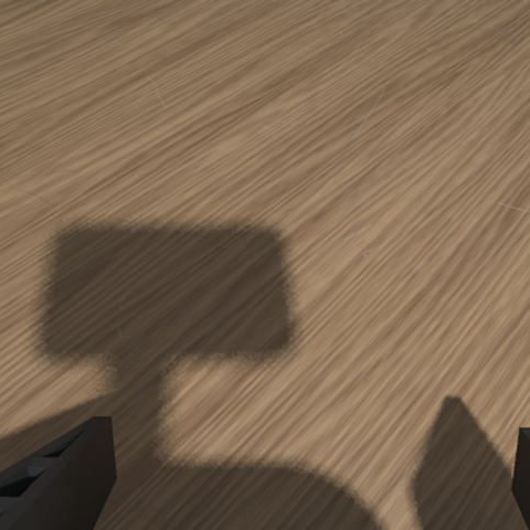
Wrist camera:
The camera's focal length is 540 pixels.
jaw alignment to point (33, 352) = 8.0 cm left / 0.5 cm up
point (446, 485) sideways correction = 3.4 cm right
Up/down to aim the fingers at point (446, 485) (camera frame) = down
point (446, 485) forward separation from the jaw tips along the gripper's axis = 1.6 cm
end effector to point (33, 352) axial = 3.8 cm
